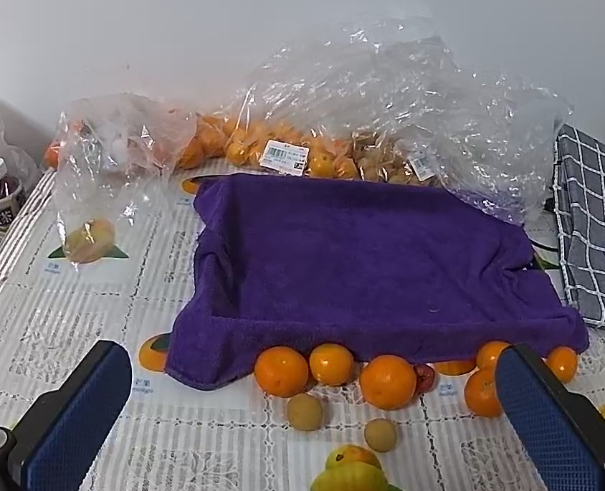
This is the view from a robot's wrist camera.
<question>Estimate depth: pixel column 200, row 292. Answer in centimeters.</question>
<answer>36.0cm.</answer>
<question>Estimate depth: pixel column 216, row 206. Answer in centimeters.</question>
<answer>44.5cm.</answer>
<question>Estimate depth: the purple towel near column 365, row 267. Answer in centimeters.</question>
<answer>44.3cm.</answer>
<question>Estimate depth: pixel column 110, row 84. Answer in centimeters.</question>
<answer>58.5cm.</answer>
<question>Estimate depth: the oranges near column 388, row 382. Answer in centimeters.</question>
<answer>31.0cm.</answer>
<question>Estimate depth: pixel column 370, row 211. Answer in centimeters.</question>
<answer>50.5cm.</answer>
